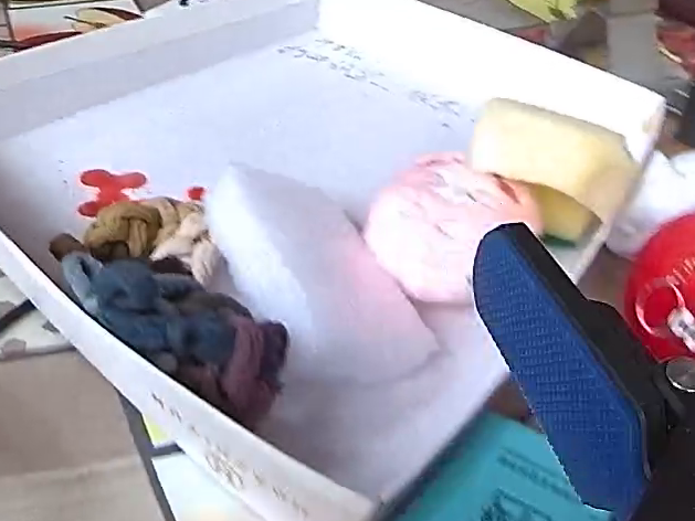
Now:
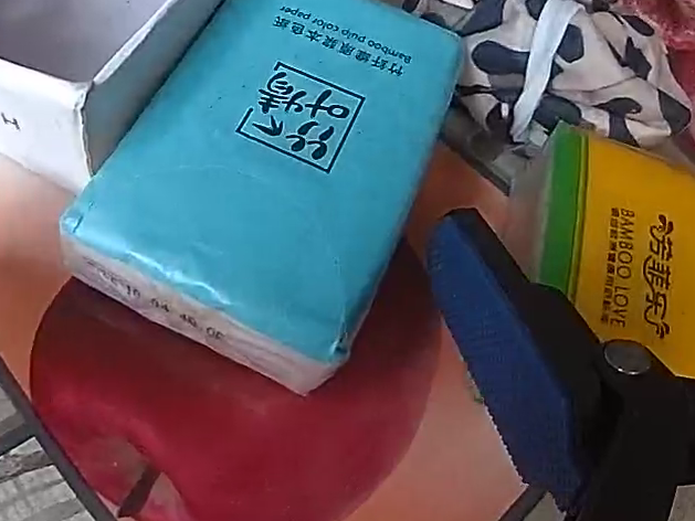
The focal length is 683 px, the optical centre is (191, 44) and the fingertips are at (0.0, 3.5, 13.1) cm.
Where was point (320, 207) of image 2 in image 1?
out of view
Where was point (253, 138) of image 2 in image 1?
out of view
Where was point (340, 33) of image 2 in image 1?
[542, 470]
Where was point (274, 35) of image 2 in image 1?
[495, 469]
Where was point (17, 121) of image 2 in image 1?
[306, 511]
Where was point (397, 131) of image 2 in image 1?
out of view
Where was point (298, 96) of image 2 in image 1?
[507, 515]
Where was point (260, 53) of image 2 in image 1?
[484, 481]
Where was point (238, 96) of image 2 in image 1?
[465, 511]
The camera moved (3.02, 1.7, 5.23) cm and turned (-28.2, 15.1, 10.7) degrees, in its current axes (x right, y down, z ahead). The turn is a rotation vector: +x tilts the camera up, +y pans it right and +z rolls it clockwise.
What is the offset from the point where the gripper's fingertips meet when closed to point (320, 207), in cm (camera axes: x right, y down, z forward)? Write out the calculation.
Match in image 1: out of view, so can't triangulate
Depth ≈ 10.6 cm
Right of the camera = (x - centre x) × depth / focal length = (320 - 191) × 10.6 / 683 = 2.0 cm
Down from the camera = (y - centre y) × depth / focal length = (207 - 44) × 10.6 / 683 = 2.5 cm
From the fingertips = (right, down, depth) - fingertips = (2.0, 2.5, 10.6) - (0.0, 3.5, 13.1) = (2.0, -1.0, -2.5) cm
Between the fingers? maybe
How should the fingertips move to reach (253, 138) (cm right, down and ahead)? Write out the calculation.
Match in image 1: out of view, so can't triangulate
Depth ≈ 11.4 cm
Right of the camera = (x - centre x) × depth / focal length = (253 - 191) × 11.4 / 683 = 1.0 cm
Down from the camera = (y - centre y) × depth / focal length = (138 - 44) × 11.4 / 683 = 1.6 cm
From the fingertips = (right, down, depth) - fingertips = (1.0, 1.6, 11.4) - (0.0, 3.5, 13.1) = (1.0, -1.9, -1.7) cm
Between the fingers? no
